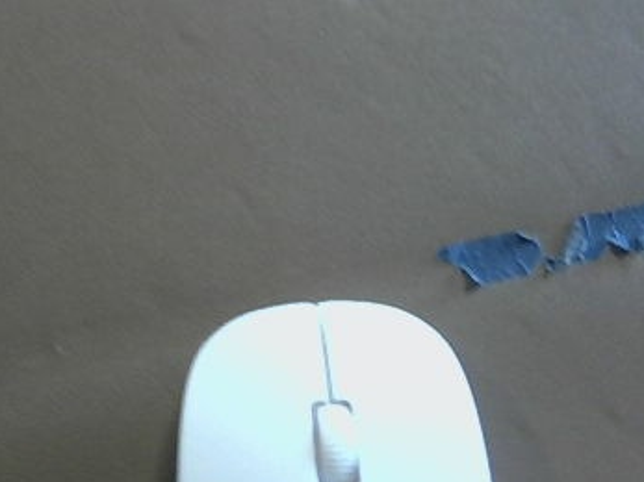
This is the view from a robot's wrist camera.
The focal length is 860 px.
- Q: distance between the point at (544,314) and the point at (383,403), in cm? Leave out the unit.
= 4.7
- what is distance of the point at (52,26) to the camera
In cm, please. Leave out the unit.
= 18.1
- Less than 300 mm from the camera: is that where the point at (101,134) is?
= yep
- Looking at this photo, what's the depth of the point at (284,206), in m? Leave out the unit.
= 0.181
